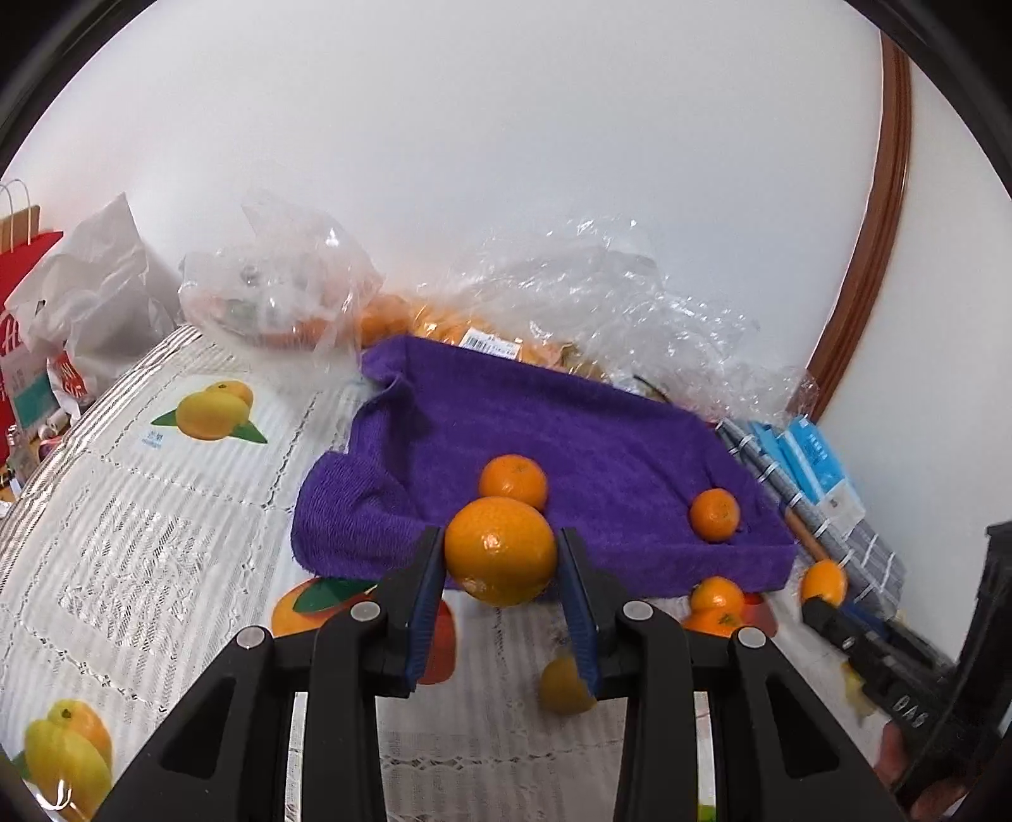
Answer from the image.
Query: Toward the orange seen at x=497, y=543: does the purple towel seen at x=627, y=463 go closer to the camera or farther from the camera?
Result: closer
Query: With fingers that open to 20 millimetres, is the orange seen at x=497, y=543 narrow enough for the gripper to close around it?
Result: No
